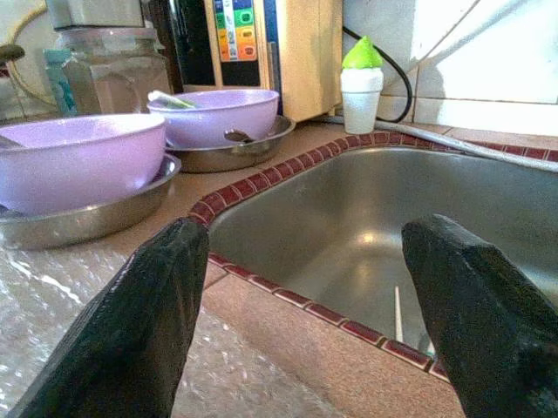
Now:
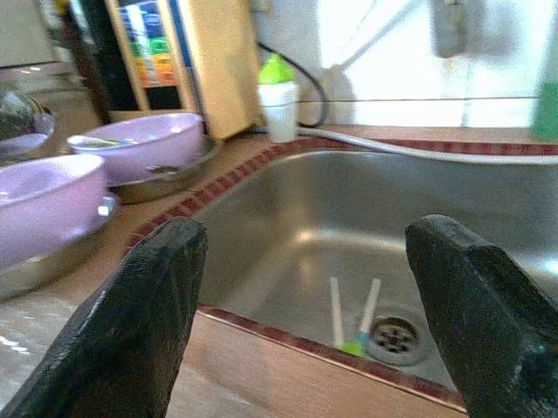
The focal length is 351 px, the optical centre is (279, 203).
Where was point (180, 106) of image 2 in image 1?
[256, 83]
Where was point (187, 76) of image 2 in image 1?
[268, 52]
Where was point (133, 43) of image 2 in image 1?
[219, 13]
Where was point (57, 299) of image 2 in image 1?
[116, 253]
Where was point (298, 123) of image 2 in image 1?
[376, 117]
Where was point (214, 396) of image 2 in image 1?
[290, 392]
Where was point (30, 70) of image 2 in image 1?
[116, 31]
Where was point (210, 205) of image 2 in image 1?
[277, 186]
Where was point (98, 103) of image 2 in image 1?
[174, 74]
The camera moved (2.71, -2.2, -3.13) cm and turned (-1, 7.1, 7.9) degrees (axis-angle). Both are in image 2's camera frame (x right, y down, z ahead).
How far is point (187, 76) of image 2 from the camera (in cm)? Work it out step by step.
In image 1: (268, 52)
Lens distortion: small
With the camera's turn undone = (268, 52) rotated by (1, -7.1, -7.9) degrees = (202, 48)
Disparity in y = 48 − 76 = -28 px
Pixels from centre = 48 − 203 = -155 px
Depth = (focal length × move down − pixels from centre × move ahead) / disparity = (351 × (-2.2) − (-155) × (-3.13)) / (-28) = (-772.2 − 485.15) / (-28) = -1257.35 / (-28) = 44.9 cm
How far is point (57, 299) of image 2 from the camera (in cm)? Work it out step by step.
In image 1: (116, 253)
Lens distortion: small
With the camera's turn undone = (116, 253) rotated by (1, -7.1, -7.9) degrees = (69, 276)
Disparity in y = 276 − 299 = -23 px
Pixels from centre = 276 − 203 = 73 px
Depth = (focal length × move down − pixels from centre × move ahead) / disparity = (351 × (-2.2) − 73 × (-3.13)) / (-23) = (-772.2 − (-228.49)) / (-23) = -543.71 / (-23) = 23.6 cm
